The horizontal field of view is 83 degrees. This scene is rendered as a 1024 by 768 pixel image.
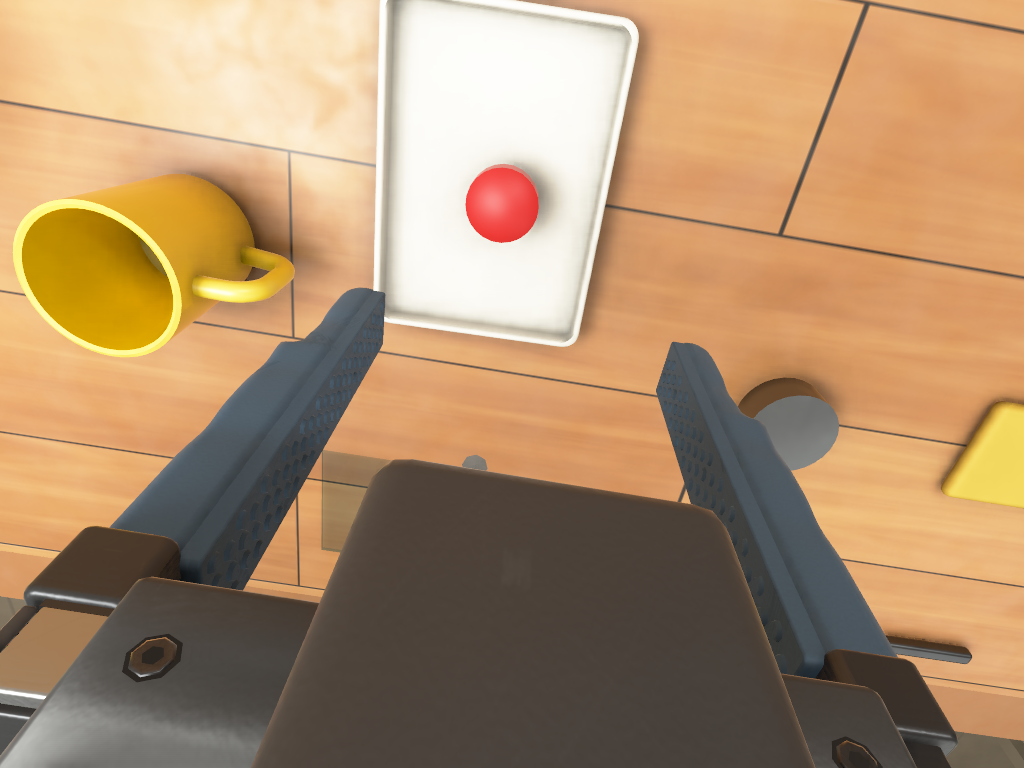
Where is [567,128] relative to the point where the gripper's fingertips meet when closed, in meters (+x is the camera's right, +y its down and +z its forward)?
(0.027, -0.131, 0.157)

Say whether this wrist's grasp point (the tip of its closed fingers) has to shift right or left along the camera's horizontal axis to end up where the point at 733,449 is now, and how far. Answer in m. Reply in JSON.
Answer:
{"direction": "right", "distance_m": 0.042}

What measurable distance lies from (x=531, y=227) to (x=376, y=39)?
12.9cm

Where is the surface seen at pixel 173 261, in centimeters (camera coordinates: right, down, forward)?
(-16.3, -5.9, 28.2)

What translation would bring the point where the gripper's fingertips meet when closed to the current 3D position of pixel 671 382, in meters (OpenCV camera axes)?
(0.039, 0.012, -0.012)

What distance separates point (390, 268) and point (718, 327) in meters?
0.215

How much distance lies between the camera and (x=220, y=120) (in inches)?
13.18

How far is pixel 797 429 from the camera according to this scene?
0.387m

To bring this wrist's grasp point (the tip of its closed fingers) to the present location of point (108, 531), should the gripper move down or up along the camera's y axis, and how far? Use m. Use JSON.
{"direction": "down", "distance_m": 0.031}

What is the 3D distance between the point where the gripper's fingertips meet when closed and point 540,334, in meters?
0.209

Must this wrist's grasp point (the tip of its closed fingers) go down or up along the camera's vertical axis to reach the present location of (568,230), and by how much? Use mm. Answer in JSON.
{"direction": "up", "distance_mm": 81}

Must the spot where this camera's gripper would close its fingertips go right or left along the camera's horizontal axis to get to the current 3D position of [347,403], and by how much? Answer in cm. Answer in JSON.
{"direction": "left", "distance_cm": 4.3}

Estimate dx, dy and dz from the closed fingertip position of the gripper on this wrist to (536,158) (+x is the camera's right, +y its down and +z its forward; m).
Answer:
(0.010, -0.117, 0.165)

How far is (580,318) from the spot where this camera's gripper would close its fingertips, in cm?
19.9

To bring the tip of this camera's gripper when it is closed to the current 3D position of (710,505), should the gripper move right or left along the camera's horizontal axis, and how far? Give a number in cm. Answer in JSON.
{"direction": "right", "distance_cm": 3.6}

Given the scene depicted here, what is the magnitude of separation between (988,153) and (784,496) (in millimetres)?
341

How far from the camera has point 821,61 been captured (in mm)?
309

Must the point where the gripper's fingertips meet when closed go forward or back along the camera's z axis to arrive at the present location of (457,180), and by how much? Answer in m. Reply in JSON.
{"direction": "forward", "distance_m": 0.173}

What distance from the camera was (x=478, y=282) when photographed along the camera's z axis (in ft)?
1.213

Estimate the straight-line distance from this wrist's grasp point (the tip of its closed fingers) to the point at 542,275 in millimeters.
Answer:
206
